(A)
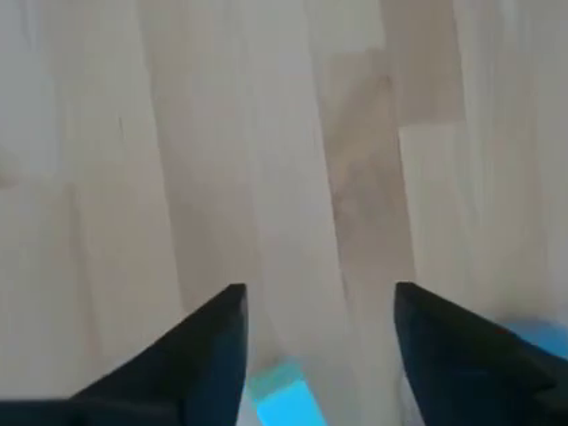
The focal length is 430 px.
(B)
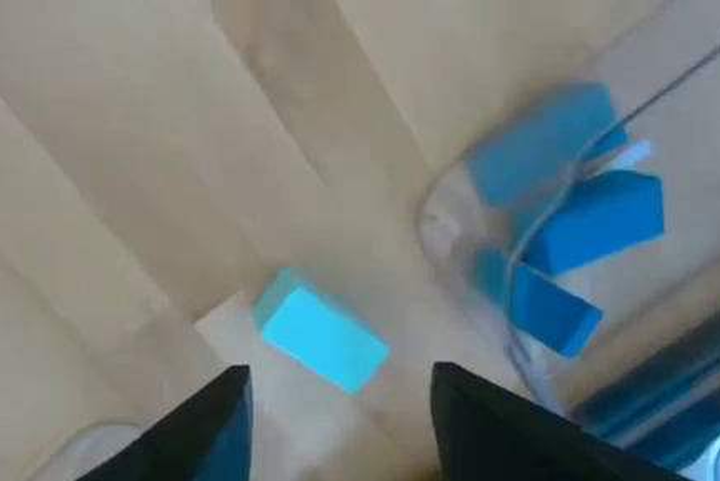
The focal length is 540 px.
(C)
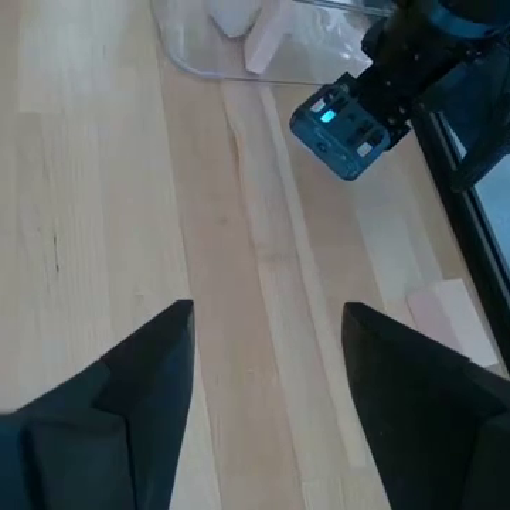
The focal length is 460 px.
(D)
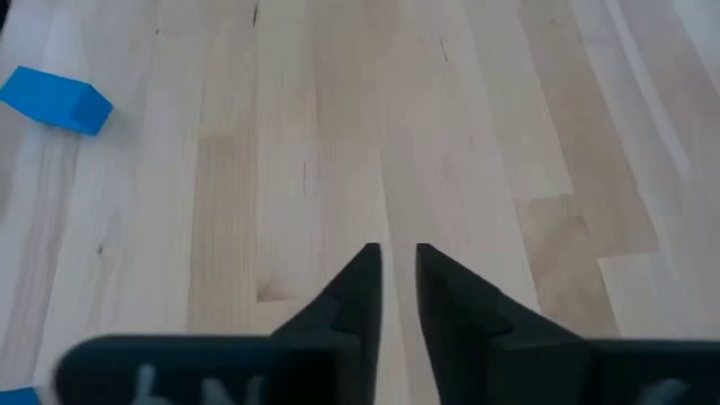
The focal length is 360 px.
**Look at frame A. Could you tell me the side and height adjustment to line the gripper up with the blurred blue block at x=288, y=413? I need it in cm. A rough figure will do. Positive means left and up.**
[+0, -11]

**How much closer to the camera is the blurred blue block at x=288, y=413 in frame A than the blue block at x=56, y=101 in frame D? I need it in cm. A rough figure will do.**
4

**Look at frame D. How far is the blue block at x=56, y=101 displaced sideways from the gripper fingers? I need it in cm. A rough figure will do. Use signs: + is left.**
+24

